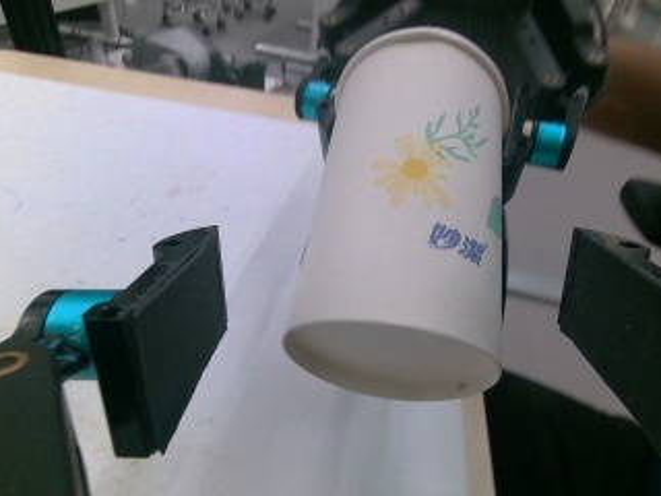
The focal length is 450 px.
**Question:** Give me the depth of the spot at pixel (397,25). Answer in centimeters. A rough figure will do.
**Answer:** The spot at pixel (397,25) lies at roughly 19 cm from the camera.

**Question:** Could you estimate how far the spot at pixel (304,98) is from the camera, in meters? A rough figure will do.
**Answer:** The spot at pixel (304,98) lies at roughly 0.18 m from the camera.

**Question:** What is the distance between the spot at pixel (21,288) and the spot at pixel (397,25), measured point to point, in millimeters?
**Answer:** Measured in 3D, the distance from the spot at pixel (21,288) to the spot at pixel (397,25) is 247 mm.

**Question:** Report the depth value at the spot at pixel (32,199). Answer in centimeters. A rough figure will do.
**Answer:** The spot at pixel (32,199) has a depth from the camera of 33 cm.

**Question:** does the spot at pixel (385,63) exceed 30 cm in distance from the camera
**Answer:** Nope.

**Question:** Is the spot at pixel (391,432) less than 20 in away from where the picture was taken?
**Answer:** Yep.

